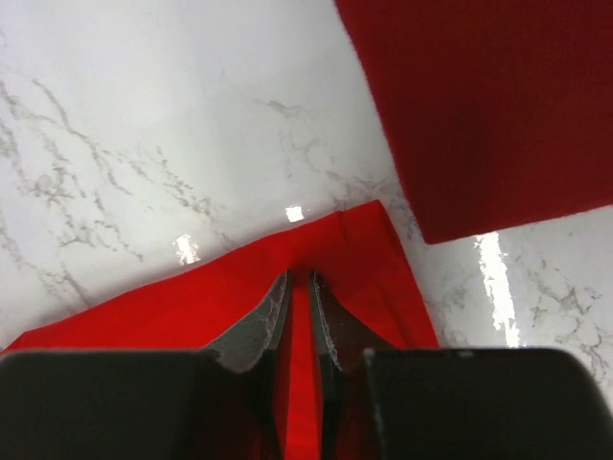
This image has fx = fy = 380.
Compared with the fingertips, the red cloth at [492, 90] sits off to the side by 1.6 inches right.
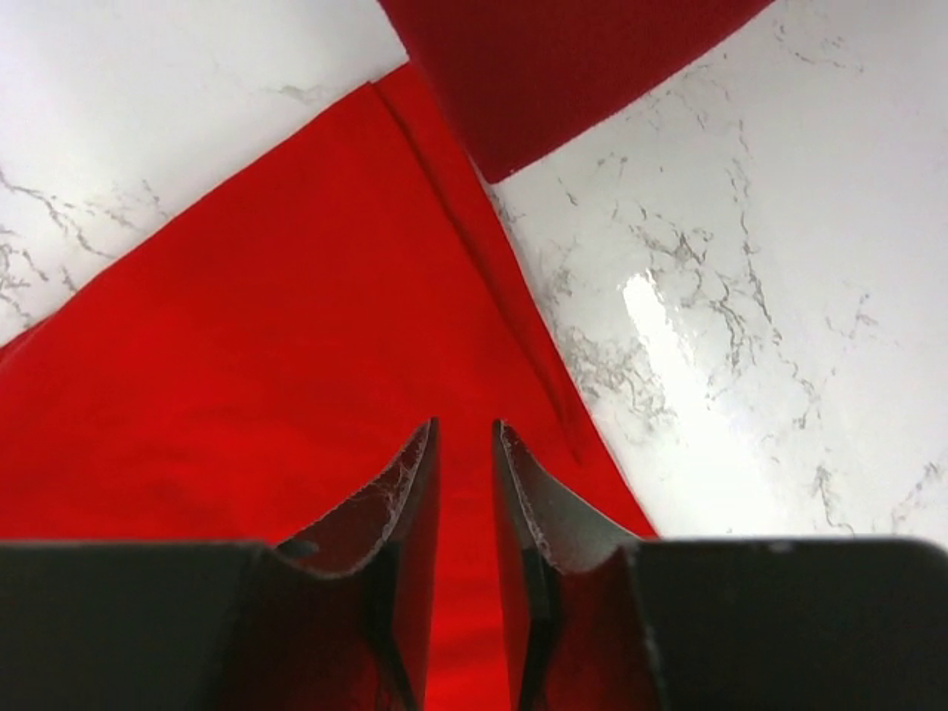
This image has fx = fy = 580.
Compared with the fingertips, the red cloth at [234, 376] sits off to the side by 3.1 inches left.
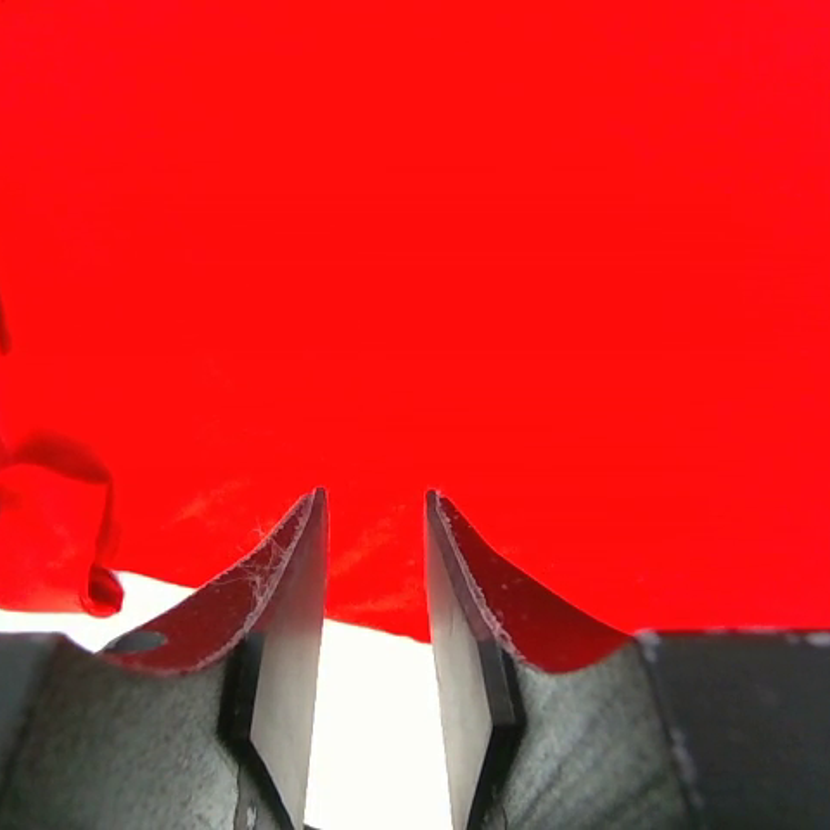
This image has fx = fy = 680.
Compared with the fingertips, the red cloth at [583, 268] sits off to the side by 2.5 inches right.
